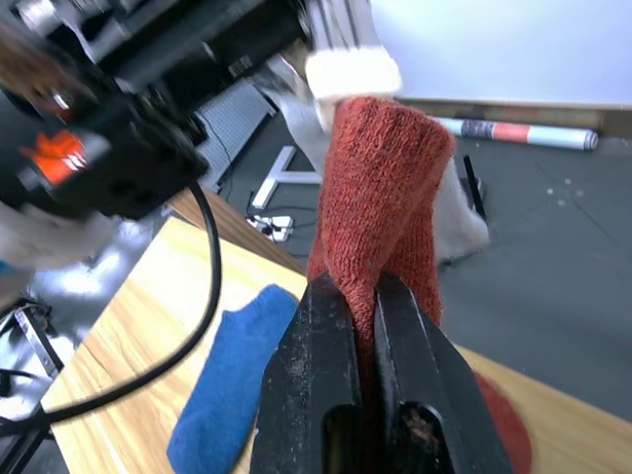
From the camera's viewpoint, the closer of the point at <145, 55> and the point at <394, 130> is the point at <394, 130>.
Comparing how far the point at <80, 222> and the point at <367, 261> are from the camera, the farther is the point at <80, 222>.
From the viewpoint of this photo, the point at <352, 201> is 0.077 m away.
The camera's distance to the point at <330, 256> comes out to 0.080 m.
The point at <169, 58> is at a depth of 0.100 m.
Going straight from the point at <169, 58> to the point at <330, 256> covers 0.066 m.
